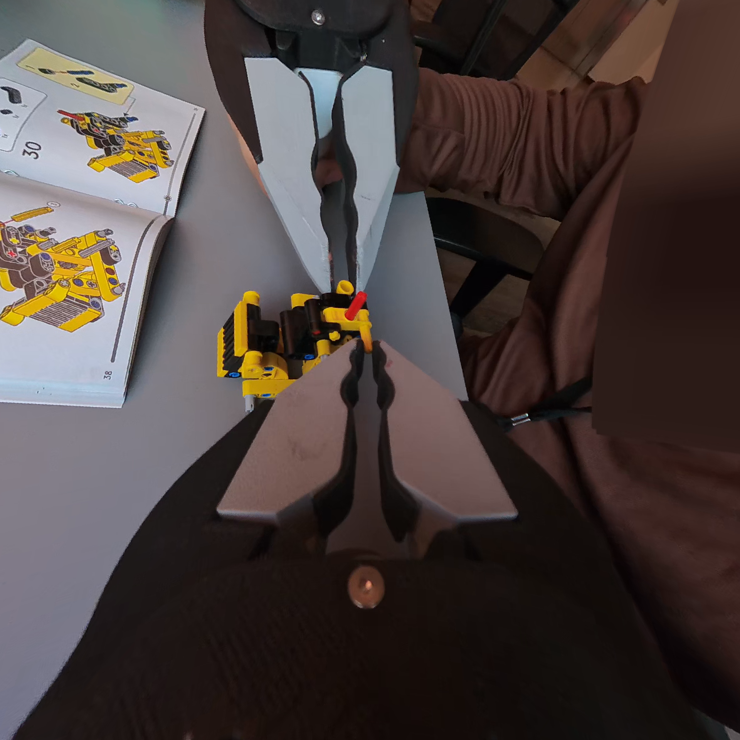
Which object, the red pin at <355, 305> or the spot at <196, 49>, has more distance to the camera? The spot at <196, 49>
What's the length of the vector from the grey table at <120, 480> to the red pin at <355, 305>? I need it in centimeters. 12.4 cm
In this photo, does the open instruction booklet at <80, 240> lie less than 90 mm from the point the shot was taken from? No
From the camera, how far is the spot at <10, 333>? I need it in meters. 0.127 m
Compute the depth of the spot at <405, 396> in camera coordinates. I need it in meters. 0.096 m
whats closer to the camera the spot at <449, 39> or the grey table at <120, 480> The grey table at <120, 480>
